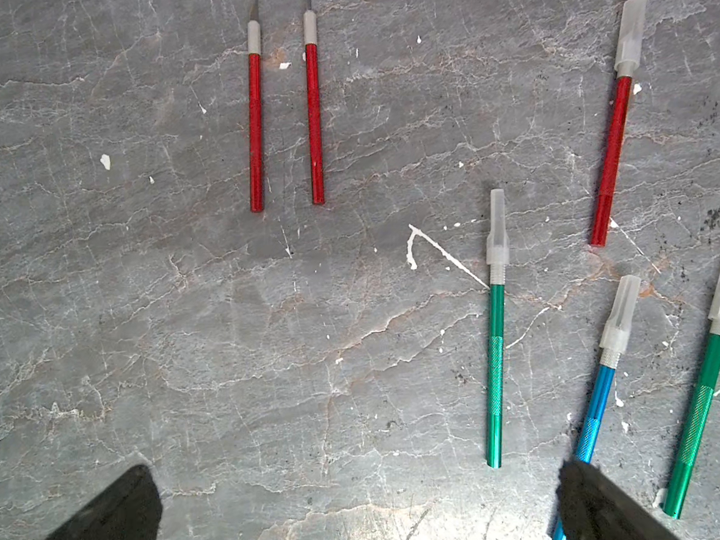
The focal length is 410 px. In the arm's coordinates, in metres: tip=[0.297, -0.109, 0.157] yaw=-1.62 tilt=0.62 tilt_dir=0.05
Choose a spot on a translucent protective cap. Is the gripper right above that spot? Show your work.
Translucent protective cap: at (627, 61)
Going straight down, the gripper lands at: (379, 394)
Gap right in the picture ≈ 0.145 m
Gap up in the picture ≈ 0.176 m
Picture right, in the arm's axes = (cos(yaw), sin(yaw)) = (cos(-1.62), sin(-1.62)) = (-0.049, -0.999)
Picture up, in the arm's axes = (-sin(yaw), cos(yaw)) = (0.999, -0.049)
Move = gap right · picture right + gap up · picture up = 0.145 · (-0.049, -0.999) + 0.176 · (0.999, -0.049) = (0.169, -0.153) m
Goal = tip + move = (0.297, -0.109) + (0.169, -0.153) = (0.466, -0.262) m
Length of the move = √(0.169² + (-0.153)²) = 0.228 m
Lined up (within 0.02 m)? 0.228 ≥ 0.02, so no
